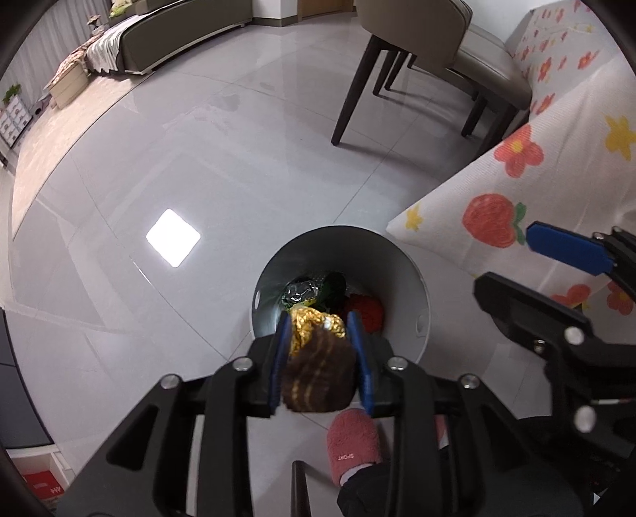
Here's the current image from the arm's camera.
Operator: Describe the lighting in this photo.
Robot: Bright, with reflections on the floor
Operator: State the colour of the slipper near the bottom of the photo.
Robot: The slipper is pinkish red.
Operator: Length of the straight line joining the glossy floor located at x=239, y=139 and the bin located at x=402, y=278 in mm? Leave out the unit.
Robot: 690
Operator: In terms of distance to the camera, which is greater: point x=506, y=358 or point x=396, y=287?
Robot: point x=506, y=358
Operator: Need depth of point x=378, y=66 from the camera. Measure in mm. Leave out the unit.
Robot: 960
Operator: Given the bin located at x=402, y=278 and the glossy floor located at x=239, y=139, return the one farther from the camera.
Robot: glossy floor
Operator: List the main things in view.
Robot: Gripper, brown and gold item, bin, chairs, patterned tablecloth, slipper, bed, rug
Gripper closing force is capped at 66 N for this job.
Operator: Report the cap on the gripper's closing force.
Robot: 66 N
